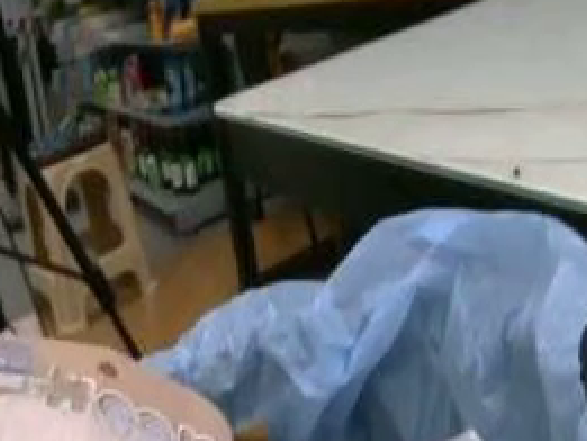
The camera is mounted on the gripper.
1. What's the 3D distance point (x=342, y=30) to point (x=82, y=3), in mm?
Estimated: 2491 mm.
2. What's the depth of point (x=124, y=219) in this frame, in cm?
Point (x=124, y=219) sits about 241 cm away.
